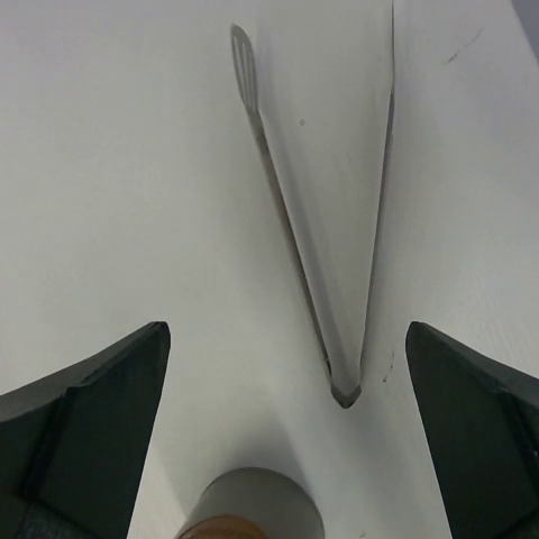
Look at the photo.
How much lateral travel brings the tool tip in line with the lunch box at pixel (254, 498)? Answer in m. Around 0.024 m to the left.
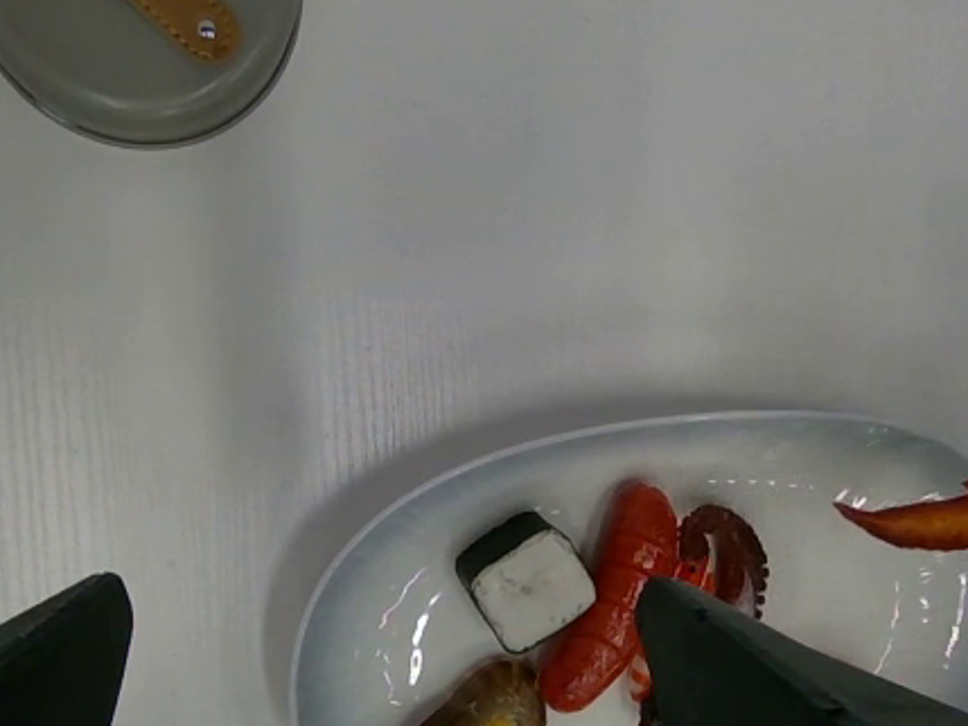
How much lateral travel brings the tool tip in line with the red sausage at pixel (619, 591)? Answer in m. Around 0.084 m to the right.
